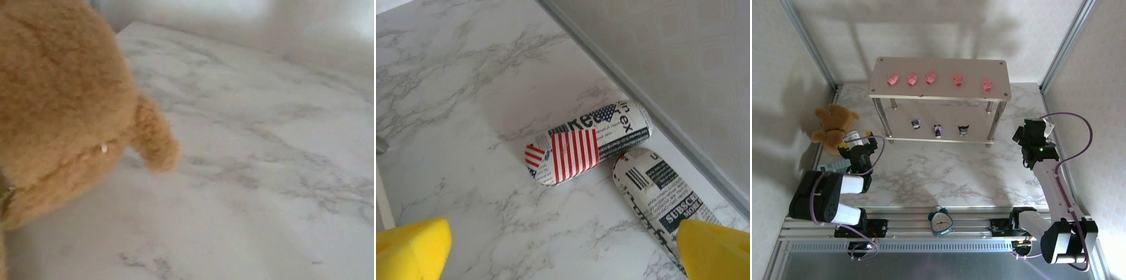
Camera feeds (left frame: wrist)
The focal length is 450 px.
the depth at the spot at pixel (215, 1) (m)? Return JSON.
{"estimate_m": 0.497}
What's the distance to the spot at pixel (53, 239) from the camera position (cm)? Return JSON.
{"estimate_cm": 24.3}
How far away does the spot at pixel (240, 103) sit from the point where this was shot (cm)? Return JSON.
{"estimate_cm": 40.4}
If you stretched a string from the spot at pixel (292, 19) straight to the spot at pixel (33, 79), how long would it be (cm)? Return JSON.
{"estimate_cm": 34.2}
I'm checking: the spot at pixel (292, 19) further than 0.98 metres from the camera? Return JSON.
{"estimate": false}
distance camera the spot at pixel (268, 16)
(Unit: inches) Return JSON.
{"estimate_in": 19.1}
